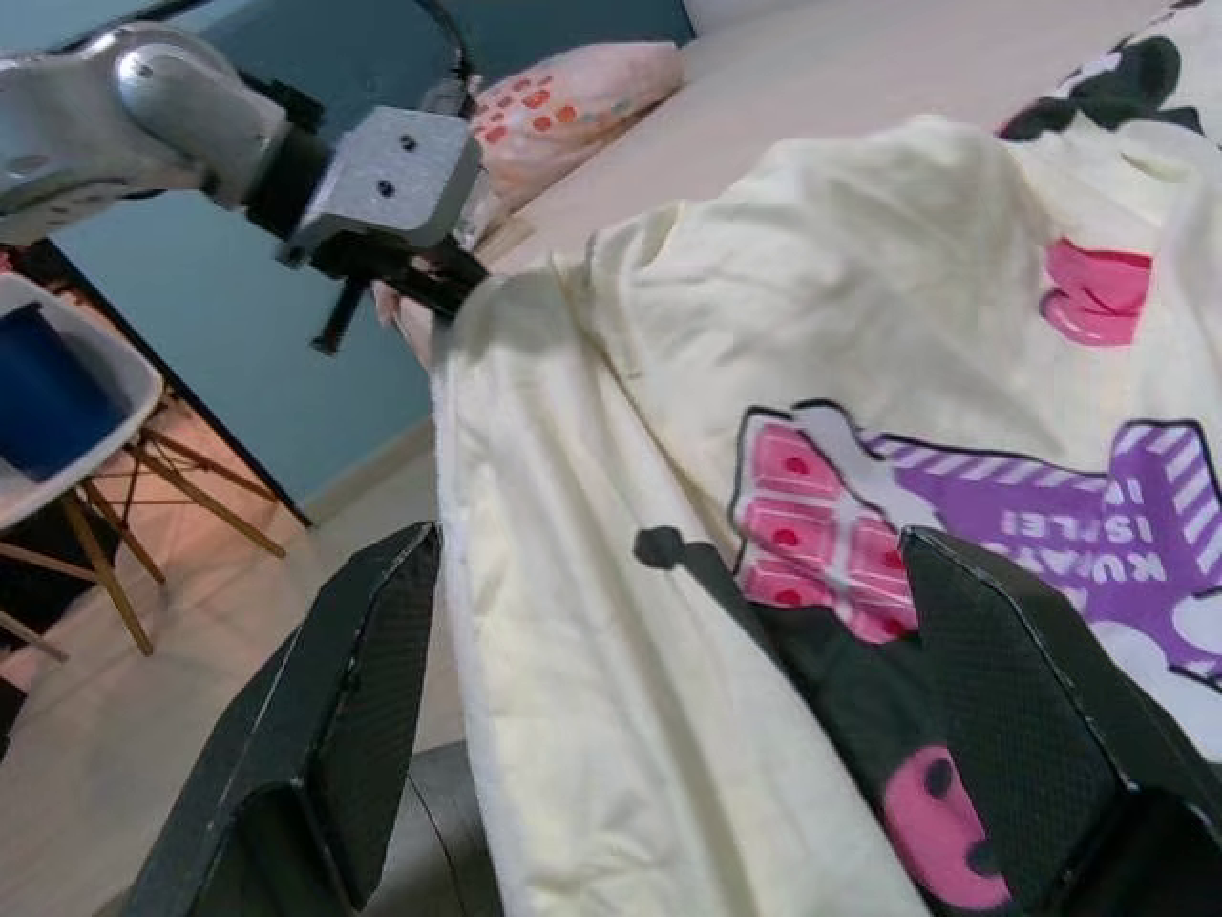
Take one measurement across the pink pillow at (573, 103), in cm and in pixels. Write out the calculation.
True span ~ 15.6 cm
Opposite edges: (544, 61), (603, 144)
Span in pixels = sqrt((603 - 544)**2 + (144 - 61)**2) = 102 px
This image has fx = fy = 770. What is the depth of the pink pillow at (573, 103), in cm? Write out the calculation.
Distance = focal length * true span / span in pixels = 770 * 15.6 / 102 = 117.8 cm
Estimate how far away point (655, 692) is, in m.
0.230
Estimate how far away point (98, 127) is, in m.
0.287
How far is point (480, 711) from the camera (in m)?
0.249
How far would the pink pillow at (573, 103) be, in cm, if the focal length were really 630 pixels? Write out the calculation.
Distance = focal length * true span / span in pixels = 630 * 15.6 / 102 = 96.4 cm
